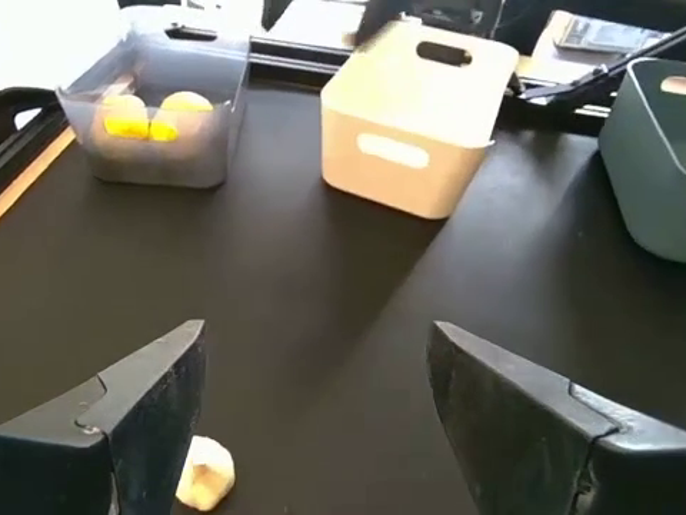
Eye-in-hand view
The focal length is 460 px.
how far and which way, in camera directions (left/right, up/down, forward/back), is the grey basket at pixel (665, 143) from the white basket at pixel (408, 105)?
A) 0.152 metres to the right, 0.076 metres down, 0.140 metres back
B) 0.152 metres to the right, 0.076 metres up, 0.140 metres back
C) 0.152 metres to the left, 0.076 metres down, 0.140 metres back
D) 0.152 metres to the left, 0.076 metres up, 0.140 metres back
A
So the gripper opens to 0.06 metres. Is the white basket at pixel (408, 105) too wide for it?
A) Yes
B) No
A
